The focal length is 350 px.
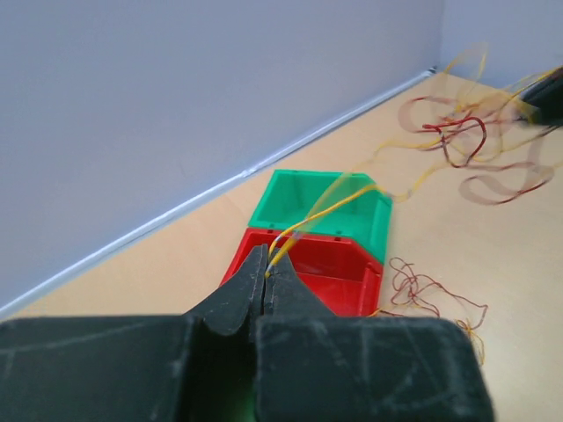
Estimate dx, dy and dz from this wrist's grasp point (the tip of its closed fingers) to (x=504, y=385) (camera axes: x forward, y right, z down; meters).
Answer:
(0.200, 0.232, 0.158)

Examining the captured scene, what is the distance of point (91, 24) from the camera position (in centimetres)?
42.4

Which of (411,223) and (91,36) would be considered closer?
(91,36)

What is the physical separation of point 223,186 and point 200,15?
289 mm

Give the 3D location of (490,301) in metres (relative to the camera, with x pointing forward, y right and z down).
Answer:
(0.412, 0.250, 0.103)

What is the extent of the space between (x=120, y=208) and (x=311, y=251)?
0.345 meters

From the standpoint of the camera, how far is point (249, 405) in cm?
7.5

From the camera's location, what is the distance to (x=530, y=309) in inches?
15.61

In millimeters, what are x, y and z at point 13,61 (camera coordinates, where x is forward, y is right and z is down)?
(402, -319, -183)

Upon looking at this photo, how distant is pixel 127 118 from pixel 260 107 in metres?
0.231

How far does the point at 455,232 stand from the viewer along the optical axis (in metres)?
0.489

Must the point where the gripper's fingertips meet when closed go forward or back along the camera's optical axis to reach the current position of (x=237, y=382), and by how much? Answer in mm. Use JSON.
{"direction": "back", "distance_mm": 90}

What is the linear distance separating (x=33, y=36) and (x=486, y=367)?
24.90 inches

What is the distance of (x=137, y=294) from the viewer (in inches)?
20.36

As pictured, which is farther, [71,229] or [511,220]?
[71,229]

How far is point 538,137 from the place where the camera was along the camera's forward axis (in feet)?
1.944

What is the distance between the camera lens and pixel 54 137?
468 mm

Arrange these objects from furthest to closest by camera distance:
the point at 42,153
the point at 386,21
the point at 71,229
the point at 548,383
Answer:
the point at 386,21, the point at 71,229, the point at 42,153, the point at 548,383

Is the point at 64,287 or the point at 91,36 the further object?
the point at 64,287

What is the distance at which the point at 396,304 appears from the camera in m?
0.431

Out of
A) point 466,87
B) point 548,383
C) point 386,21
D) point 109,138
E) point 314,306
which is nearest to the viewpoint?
point 314,306

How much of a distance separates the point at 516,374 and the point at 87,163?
61.0cm

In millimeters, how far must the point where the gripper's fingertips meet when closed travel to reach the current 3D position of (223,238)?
425

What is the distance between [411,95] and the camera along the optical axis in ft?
2.496

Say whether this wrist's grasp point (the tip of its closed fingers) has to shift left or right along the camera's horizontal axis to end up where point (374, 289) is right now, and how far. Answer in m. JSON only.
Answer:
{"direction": "right", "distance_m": 0.114}

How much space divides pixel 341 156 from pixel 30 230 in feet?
1.744

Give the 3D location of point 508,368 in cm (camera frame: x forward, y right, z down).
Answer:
(35.9, 23.7, 16.1)
